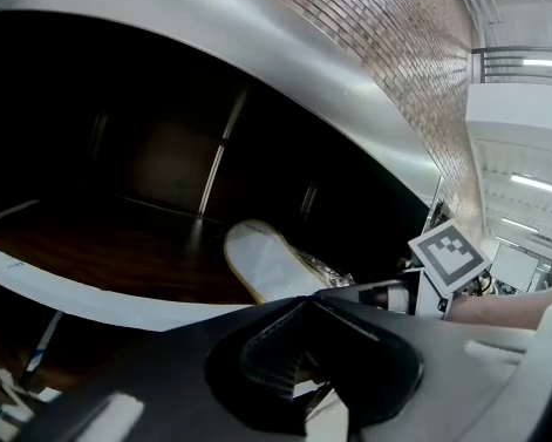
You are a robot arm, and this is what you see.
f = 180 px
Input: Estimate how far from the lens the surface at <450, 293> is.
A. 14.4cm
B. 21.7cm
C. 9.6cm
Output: C
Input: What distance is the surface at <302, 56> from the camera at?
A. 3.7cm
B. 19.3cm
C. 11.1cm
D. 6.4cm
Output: C
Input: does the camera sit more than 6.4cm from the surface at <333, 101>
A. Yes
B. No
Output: A
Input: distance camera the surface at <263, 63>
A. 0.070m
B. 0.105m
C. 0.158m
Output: B
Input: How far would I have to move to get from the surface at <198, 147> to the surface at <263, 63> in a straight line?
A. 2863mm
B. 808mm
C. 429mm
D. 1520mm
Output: C
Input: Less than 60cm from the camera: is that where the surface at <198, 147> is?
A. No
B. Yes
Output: B
